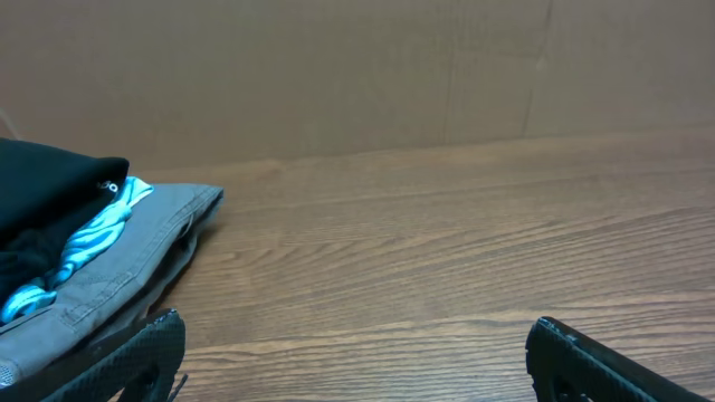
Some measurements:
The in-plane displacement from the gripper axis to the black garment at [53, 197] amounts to 242 millimeters to the left and 49 millimeters down.
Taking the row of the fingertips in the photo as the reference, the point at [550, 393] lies below it.
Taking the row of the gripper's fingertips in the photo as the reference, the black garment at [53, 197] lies above it.
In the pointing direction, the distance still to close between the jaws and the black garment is 186 millimeters.
